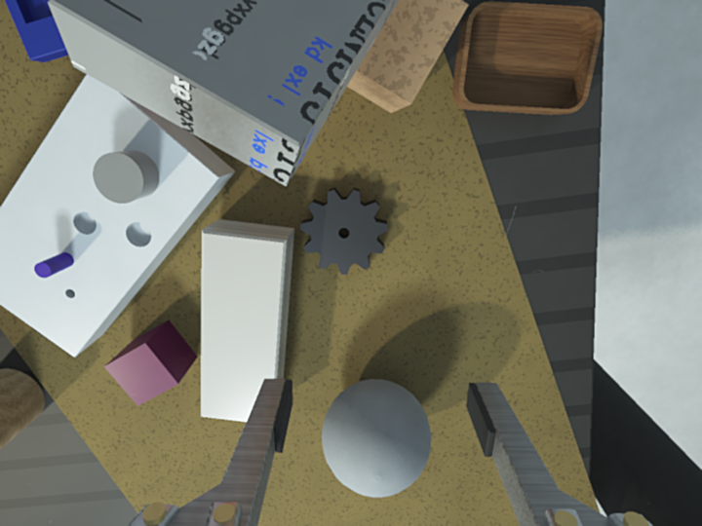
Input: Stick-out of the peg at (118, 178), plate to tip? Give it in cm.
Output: 1.7 centimetres
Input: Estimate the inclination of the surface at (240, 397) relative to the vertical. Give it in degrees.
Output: 90 deg
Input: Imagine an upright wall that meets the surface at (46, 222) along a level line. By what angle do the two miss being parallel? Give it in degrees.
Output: 90 deg
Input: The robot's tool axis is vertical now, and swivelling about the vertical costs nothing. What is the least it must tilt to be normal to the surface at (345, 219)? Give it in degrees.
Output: 0 deg
